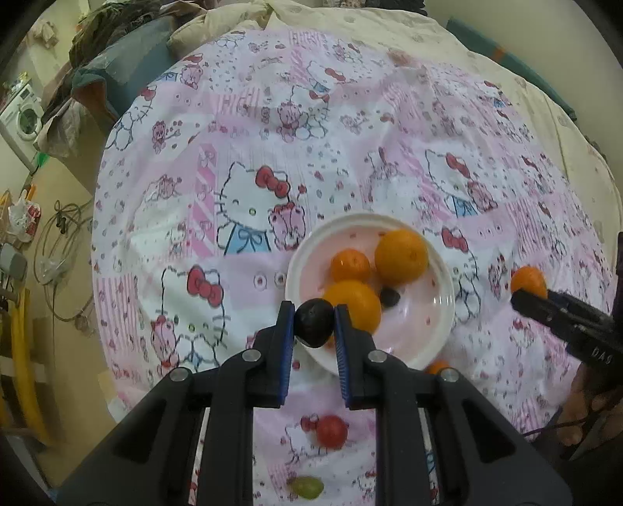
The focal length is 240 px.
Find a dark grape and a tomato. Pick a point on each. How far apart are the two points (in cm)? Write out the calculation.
Dark grape: at (314, 322), depth: about 11.0 cm
Tomato: at (331, 431), depth: about 18.1 cm
Difference across the image: about 14.1 cm
Depth difference = 18.1 - 11.0 = 7.1 cm
Total distance = sqrt(difference across the image^2 + depth difference^2) = sqrt(14.1^2 + 7.1^2) = 15.8 cm
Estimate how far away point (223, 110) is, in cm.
31.4
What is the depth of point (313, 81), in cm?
38.8
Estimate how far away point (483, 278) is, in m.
0.273
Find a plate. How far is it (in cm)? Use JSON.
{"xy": [435, 338], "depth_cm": 23.3}
